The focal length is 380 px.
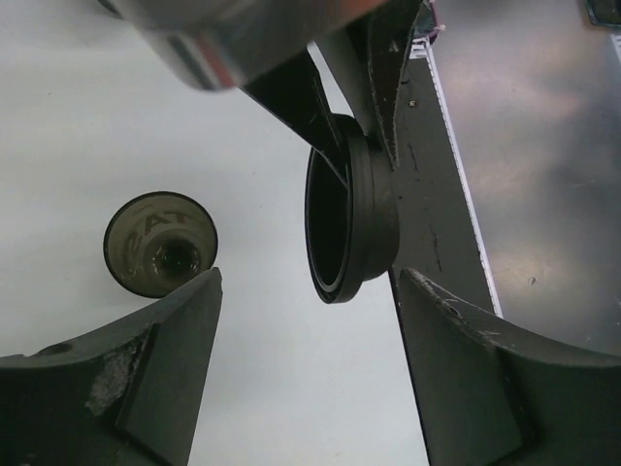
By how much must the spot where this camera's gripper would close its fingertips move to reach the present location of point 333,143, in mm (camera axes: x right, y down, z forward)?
(10, -56, 6)

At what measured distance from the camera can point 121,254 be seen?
328 millimetres

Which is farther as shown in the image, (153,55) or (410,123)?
(410,123)

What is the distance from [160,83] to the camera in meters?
0.435

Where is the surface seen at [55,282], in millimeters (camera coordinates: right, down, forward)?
(-253, 45, 368)

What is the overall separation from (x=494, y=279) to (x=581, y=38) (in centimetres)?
43.3

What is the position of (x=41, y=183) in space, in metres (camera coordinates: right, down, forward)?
(-0.280, -0.054, 0.386)

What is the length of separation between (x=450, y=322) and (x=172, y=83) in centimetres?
44.3

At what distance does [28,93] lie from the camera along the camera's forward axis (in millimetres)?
402

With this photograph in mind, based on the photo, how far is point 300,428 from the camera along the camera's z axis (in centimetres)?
38.5

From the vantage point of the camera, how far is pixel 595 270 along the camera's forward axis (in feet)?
1.640

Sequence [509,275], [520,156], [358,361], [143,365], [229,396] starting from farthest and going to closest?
[520,156] > [509,275] > [358,361] > [229,396] > [143,365]

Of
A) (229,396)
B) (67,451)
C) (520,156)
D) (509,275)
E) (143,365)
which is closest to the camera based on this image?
(67,451)

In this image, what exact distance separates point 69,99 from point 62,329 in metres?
0.245

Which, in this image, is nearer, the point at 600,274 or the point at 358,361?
the point at 358,361

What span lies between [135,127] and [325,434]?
388 millimetres

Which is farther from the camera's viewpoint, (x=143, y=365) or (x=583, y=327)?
(x=583, y=327)

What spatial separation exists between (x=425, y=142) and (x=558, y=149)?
20.7 centimetres

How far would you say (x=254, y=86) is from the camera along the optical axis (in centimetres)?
11.2

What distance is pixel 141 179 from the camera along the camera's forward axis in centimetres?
40.7

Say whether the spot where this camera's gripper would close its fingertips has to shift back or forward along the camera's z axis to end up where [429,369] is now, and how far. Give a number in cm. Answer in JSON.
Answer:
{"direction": "back", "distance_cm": 3.5}

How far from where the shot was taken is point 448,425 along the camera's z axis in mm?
98

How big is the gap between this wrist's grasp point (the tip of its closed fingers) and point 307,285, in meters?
0.272

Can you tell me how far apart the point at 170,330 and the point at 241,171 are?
352 mm

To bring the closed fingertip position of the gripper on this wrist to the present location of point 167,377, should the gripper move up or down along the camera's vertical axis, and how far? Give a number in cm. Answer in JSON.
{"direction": "down", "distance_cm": 1.8}

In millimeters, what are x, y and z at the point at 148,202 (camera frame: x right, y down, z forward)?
(-141, -29, 323)

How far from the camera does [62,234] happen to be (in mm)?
379
